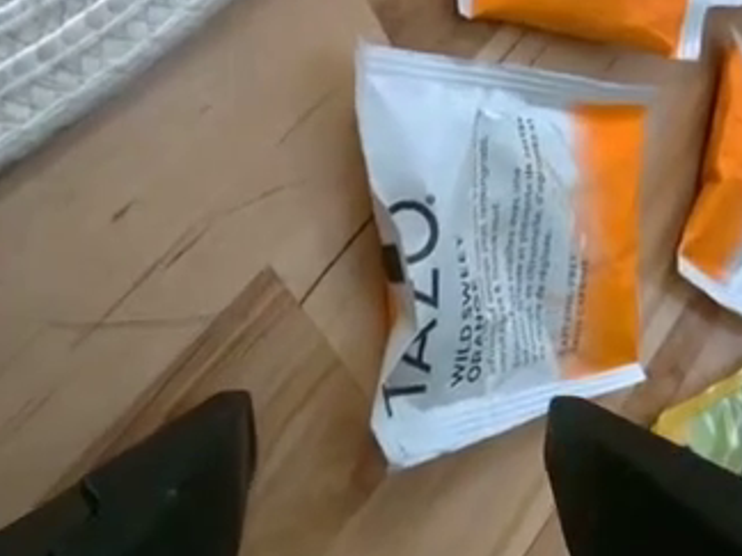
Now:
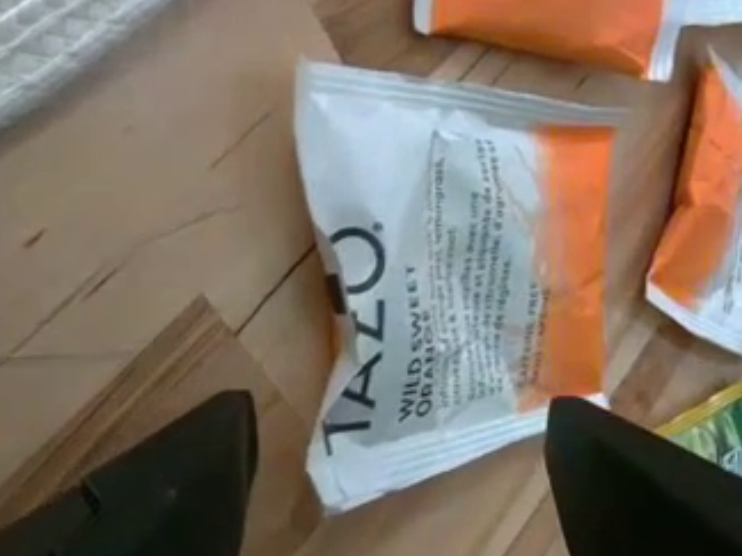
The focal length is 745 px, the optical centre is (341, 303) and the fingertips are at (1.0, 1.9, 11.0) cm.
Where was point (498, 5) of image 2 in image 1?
out of view
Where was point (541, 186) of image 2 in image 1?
[578, 162]
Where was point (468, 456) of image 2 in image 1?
[514, 421]
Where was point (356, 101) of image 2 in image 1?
[408, 82]
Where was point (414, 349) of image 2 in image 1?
[465, 316]
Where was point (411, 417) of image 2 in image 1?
[462, 382]
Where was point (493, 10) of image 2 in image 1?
out of view
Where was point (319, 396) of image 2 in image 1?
[378, 362]
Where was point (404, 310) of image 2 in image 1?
[455, 279]
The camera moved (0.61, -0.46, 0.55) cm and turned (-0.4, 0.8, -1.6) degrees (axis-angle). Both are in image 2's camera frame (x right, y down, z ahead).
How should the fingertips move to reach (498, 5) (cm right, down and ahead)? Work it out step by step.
Match in image 1: out of view, so can't triangulate
Depth ≈ 10.3 cm
Right of the camera = (x − centre x) × depth ÷ focal length = (498 − 341) × 10.3 ÷ 745 = 2.2 cm
Down from the camera = (y − centre y) × depth ÷ focal length = (5 − 303) × 10.3 ÷ 745 = -4.1 cm
From the fingertips = (right, down, depth) − fingertips = (2.2, -4.1, 10.3) − (1.0, 1.9, 11.0) = (1.2, -6.0, -0.7) cm
Between the fingers? no
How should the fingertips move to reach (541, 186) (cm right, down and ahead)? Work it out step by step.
Match in image 1: (578, 162)
Lens distortion: small
Without the rotation = (578, 162) rotated by (0.4, -0.8, 1.6) degrees = (571, 164)
Shift in x = 571 − 541 = 30 px
Pixels from centre = 571 − 341 = 230 px
Depth = (focal length × move right − pixels from centre × move ahead) ÷ shift = (745 × 0.61 − 230 × 0.55) ÷ 30 = (454.45 − 126.5) ÷ 30 = 327.95 ÷ 30 = 10.9 cm
Right of the camera = (x − centre x) × depth ÷ focal length = (541 − 341) × 10.9 ÷ 745 = 2.9 cm
Down from the camera = (y − centre y) × depth ÷ focal length = (186 − 303) × 10.9 ÷ 745 = -1.7 cm
From the fingertips = (right, down, depth) − fingertips = (2.9, -1.7, 10.9) − (1.0, 1.9, 11.0) = (1.9, -3.6, -0.1) cm
Between the fingers? no
